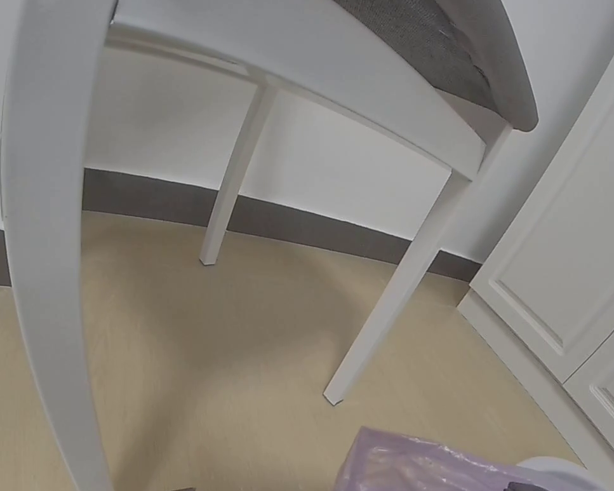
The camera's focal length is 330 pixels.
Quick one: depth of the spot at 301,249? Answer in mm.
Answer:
About 880 millimetres.
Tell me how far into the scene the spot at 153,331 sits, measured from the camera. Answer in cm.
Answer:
The spot at 153,331 sits about 44.5 centimetres away.
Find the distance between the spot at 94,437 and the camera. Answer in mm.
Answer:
Estimated at 144 millimetres.
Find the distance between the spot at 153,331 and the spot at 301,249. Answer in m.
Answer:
Somewhere around 0.494 metres.
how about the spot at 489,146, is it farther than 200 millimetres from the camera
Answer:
Yes
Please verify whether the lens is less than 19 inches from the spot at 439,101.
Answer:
Yes
